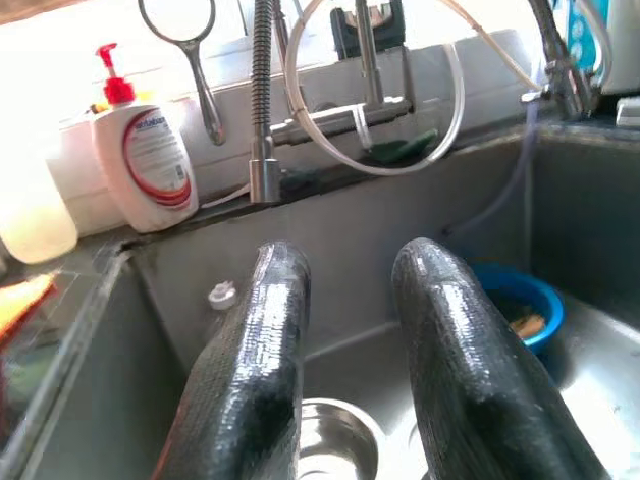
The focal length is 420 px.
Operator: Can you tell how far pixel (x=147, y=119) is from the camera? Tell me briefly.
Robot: Pixel (x=147, y=119) appears at a camera distance of 0.41 m.
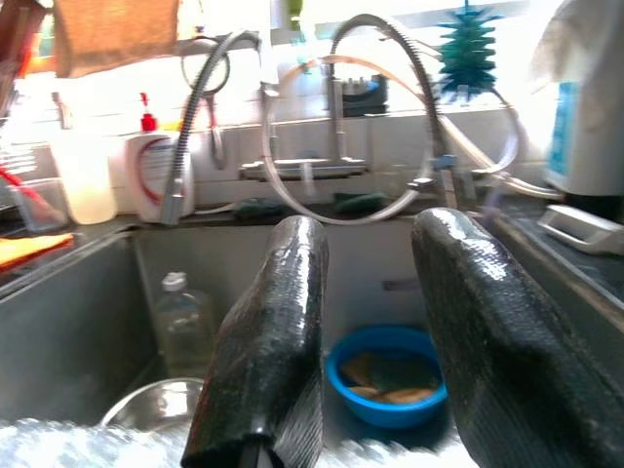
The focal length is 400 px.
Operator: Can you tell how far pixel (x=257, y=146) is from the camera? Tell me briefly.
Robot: Pixel (x=257, y=146) appears at a camera distance of 0.57 m.
